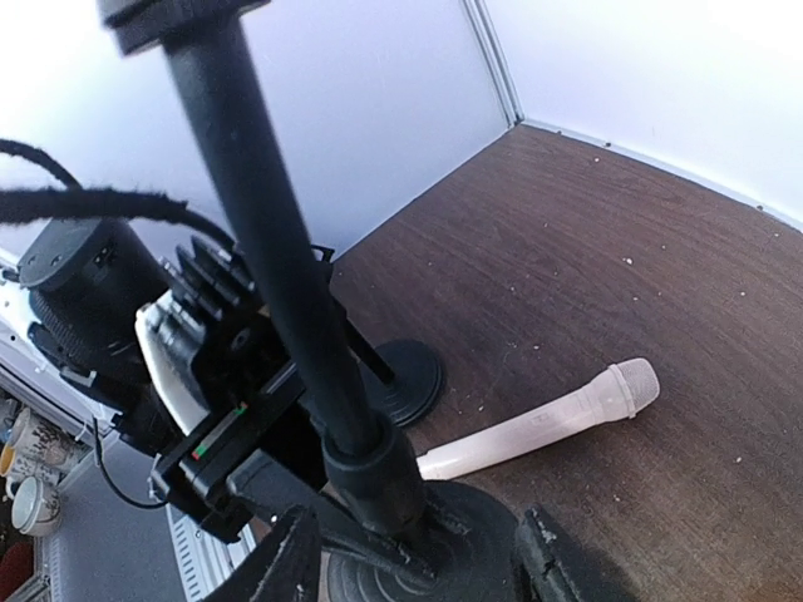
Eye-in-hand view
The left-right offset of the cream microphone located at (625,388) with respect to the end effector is 17.4cm right.
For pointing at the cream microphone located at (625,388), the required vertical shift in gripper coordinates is down.
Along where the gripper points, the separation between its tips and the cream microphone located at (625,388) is 19.2cm.
